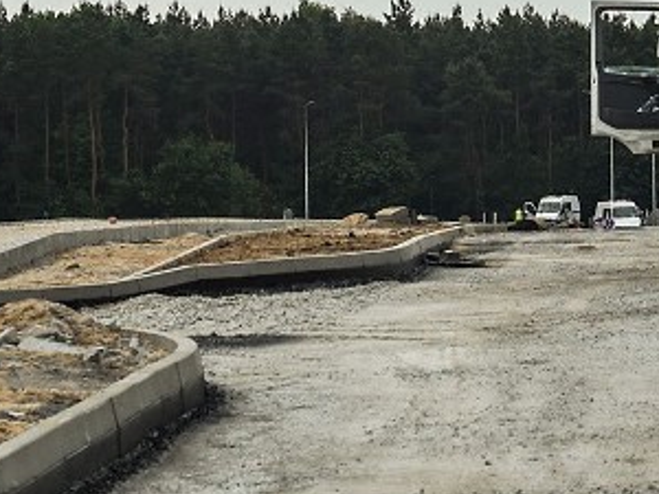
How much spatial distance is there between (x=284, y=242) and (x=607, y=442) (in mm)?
19792

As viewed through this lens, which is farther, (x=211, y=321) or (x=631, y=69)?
(x=631, y=69)

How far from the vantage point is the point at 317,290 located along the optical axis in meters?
24.0

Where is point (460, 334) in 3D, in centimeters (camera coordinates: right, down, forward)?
(99, 67, 1815)

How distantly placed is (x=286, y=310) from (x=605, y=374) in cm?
685

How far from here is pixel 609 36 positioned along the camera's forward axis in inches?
961

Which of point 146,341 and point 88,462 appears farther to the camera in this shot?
point 146,341

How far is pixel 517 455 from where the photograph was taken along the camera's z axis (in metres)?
11.6

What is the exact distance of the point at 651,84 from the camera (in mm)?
24345

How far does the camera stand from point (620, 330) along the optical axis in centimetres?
1765

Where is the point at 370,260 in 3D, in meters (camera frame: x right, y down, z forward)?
(0.45, 0.15, 26.39)

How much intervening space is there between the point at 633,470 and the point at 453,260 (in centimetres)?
2018

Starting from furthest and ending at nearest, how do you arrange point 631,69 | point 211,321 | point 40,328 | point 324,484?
point 631,69
point 211,321
point 40,328
point 324,484

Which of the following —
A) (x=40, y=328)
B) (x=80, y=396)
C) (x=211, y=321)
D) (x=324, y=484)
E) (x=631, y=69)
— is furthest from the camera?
(x=631, y=69)

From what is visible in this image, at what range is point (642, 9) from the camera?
77.6 ft

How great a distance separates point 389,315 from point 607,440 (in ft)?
28.2

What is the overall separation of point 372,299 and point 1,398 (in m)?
9.87

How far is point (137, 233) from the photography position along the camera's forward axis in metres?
35.1

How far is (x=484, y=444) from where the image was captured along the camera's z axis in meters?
12.0

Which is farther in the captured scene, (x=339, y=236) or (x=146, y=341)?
(x=339, y=236)

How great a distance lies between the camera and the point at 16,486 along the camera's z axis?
32.7 ft

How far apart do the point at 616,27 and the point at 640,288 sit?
3.07 meters

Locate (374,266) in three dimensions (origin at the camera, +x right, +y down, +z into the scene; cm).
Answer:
(50, 22, 2658)
